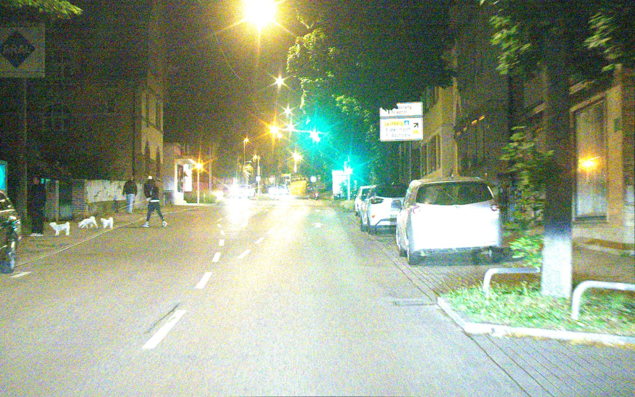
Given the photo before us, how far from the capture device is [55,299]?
1458 centimetres

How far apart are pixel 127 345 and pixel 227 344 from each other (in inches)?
37.1

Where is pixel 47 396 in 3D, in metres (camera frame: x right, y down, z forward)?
(-1.90, 1.43, 8.04)

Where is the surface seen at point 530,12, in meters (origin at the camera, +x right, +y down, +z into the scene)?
(2.24, -1.88, 11.80)

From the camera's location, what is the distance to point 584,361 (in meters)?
9.65

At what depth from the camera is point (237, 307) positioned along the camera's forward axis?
1372 centimetres

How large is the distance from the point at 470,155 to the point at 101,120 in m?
25.7

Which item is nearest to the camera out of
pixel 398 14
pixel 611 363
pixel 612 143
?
pixel 611 363

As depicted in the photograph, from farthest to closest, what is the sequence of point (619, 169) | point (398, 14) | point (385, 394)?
point (398, 14)
point (619, 169)
point (385, 394)

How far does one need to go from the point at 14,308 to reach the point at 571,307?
21.3ft

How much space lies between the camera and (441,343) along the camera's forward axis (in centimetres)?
1067

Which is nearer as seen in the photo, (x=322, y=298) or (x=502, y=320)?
(x=502, y=320)

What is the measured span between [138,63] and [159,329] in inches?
2054

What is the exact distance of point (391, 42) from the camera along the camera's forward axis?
38.1m

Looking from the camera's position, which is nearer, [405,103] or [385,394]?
[385,394]

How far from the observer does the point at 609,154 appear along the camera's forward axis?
2404 cm

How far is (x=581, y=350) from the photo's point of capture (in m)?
10.2

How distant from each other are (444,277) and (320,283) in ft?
7.49

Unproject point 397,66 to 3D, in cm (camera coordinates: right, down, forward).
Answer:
(280, -430, 3850)

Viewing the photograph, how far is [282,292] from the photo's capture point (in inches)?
618

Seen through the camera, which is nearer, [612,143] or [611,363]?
[611,363]

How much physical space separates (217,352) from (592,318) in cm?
379

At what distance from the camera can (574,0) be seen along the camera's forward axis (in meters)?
11.7
